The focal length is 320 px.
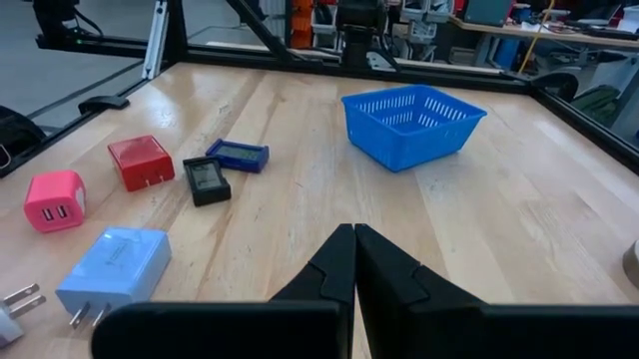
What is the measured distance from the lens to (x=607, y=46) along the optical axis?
192.9 centimetres

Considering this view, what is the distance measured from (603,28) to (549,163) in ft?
7.969

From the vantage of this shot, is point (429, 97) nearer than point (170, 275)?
No

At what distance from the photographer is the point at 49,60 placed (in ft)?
9.194

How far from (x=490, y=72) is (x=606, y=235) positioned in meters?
0.495

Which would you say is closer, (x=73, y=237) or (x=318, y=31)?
(x=73, y=237)

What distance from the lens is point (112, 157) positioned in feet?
1.037

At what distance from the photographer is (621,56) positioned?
2.345m

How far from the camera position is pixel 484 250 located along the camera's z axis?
0.929 ft

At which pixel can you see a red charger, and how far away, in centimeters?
(142, 163), 30.4 centimeters

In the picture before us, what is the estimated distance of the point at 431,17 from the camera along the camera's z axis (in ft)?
6.080

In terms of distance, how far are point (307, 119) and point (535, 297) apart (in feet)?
1.124

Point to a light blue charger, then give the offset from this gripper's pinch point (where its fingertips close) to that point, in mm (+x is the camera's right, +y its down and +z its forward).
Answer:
[114, 268], offset (-141, 36, 93)

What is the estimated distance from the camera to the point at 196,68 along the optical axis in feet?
2.039

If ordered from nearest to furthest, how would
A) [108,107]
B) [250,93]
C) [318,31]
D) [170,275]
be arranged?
[170,275] → [108,107] → [250,93] → [318,31]

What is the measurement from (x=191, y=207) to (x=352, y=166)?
182 millimetres

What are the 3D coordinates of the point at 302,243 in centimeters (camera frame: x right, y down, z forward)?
(-1.6, 5.2, 27.3)

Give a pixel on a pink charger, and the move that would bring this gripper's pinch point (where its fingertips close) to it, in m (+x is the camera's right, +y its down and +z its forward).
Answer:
(55, 199), offset (-0.215, -0.004, 0.138)

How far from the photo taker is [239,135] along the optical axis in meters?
0.418

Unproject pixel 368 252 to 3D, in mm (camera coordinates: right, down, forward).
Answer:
(12, 18, 81)

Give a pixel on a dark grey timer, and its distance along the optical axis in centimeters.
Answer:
(208, 179), 31.3 centimeters
